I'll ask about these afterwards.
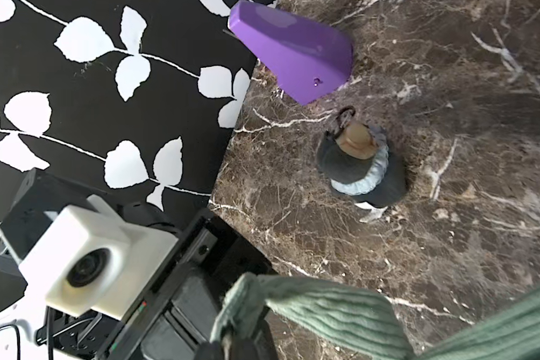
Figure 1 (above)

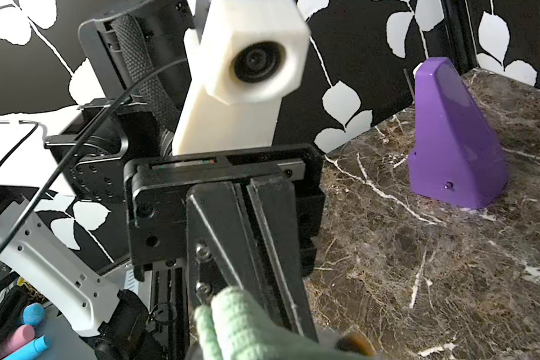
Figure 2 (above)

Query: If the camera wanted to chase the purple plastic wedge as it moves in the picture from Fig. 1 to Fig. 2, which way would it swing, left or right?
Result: Right.
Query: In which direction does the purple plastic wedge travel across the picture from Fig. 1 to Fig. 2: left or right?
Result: Right.
